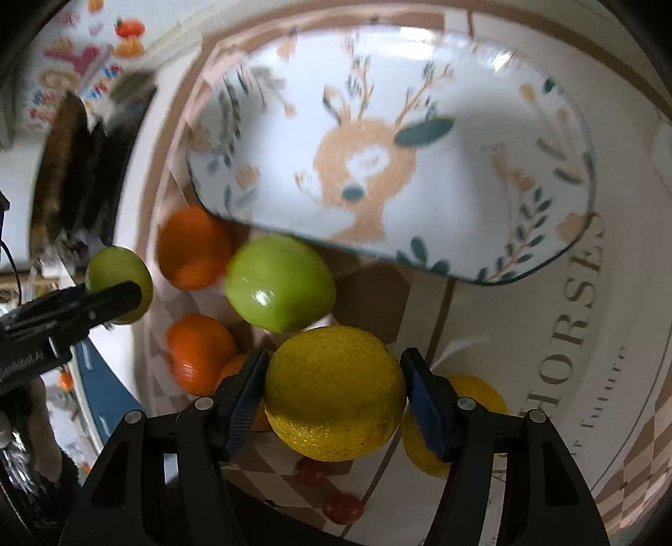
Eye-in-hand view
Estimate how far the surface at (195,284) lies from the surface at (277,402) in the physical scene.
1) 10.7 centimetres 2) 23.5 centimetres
1)

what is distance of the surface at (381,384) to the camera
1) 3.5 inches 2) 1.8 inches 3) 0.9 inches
1)

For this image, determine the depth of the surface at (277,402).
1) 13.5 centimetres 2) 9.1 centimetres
2)

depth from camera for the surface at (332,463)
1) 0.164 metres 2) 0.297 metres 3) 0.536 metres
1)

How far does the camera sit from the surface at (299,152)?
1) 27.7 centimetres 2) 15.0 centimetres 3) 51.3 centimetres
2)

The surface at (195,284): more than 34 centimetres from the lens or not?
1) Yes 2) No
2)

